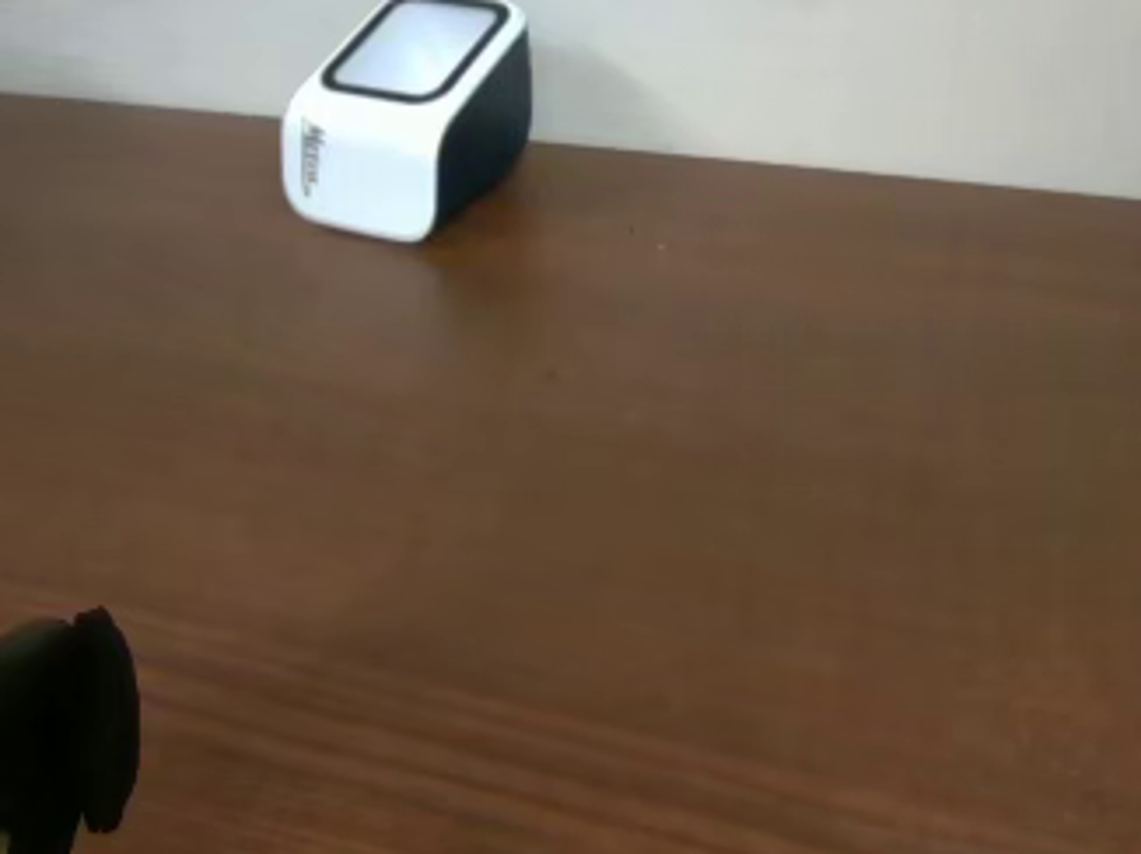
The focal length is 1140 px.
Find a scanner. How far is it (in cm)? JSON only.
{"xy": [411, 120], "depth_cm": 52.8}
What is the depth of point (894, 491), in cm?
38.7
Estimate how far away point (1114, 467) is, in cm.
39.9
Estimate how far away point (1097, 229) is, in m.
0.566
